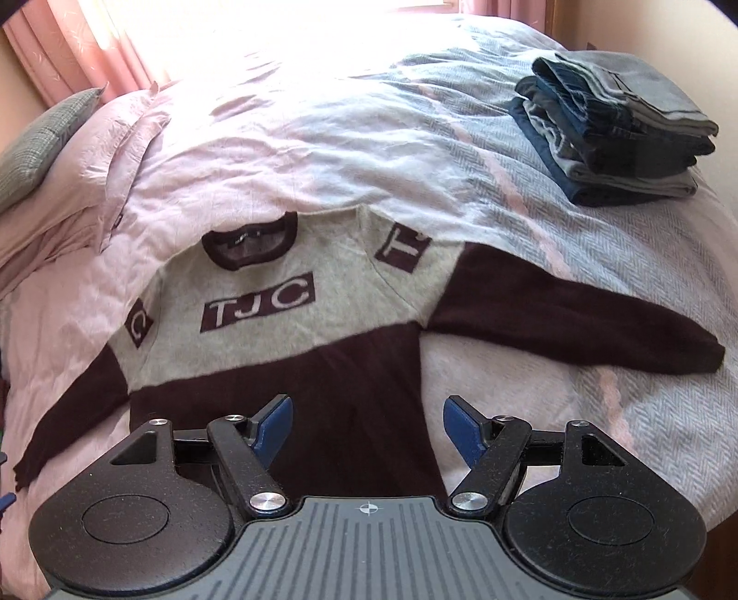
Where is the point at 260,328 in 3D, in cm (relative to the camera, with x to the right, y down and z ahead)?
(-12.6, 0.6, 39.2)

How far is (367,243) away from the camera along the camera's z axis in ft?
1.335

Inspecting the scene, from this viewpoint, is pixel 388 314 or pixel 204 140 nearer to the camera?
pixel 388 314

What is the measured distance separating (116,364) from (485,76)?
88.1 cm

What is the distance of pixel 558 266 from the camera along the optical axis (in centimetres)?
37.1

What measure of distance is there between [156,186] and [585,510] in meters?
0.783

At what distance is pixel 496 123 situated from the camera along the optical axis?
0.514 meters

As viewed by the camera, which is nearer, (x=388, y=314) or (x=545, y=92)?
(x=388, y=314)

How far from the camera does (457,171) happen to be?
463 millimetres

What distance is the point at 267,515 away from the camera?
0.181 feet

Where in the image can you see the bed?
(415, 153)

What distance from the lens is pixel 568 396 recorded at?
30.6 cm

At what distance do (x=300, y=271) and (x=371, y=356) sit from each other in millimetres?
165

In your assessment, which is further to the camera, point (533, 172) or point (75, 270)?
point (75, 270)

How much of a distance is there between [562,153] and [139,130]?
92.7 cm

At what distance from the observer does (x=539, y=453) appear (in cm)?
8.2

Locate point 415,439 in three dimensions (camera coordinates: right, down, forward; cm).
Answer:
(4.1, 10.1, 28.8)

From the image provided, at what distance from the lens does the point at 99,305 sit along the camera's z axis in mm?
471
